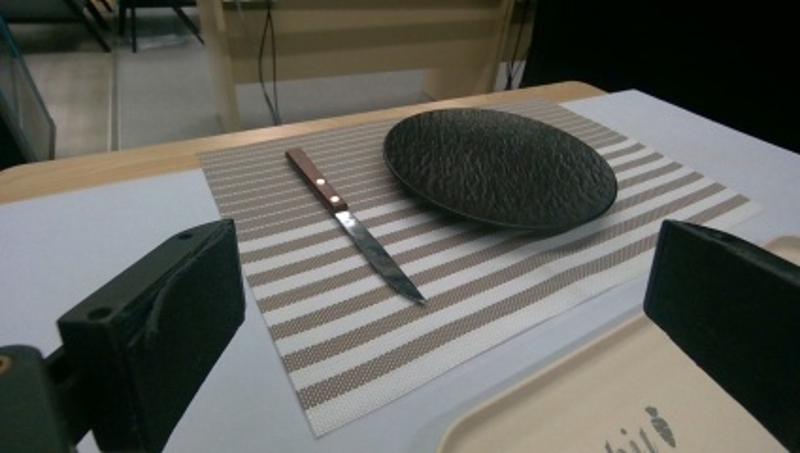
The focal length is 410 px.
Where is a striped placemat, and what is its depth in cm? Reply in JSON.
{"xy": [365, 344], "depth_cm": 23.1}
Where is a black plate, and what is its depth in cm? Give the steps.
Position in the image: (499, 167)
Opposite edges: (385, 140), (614, 197)
Size in the image = √((614 − 385)² + (197 − 140)²) = 236 px
Physical size ≈ 20.2 cm
Depth = focal length × physical size ÷ size in the image = 410 × 20.2 ÷ 236 = 35.1 cm
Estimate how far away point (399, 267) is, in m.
0.282
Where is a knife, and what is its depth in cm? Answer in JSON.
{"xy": [365, 240], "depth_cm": 29.5}
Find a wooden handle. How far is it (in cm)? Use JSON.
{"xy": [300, 163], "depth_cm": 35.9}
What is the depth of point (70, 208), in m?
0.300
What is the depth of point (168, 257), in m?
0.071
